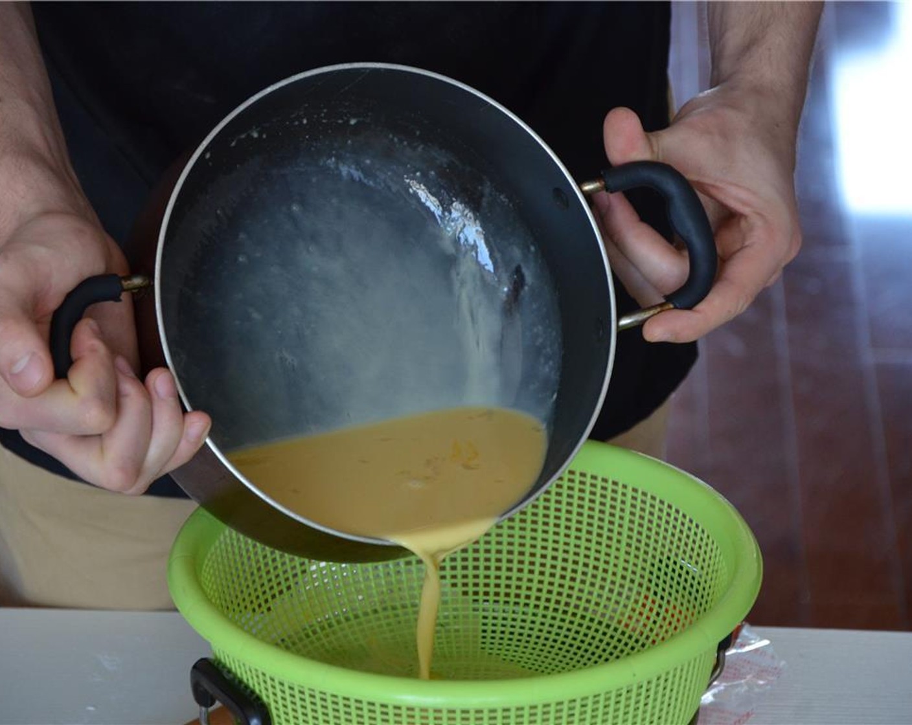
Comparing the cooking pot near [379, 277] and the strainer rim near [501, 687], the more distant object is the cooking pot.
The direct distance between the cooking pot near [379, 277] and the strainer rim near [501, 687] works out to 10.0 inches.
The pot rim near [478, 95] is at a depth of 40.2 inches.
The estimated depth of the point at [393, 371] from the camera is 42.1 inches.
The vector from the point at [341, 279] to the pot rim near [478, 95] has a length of 4.9 inches.
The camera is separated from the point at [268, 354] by 40.7 inches.
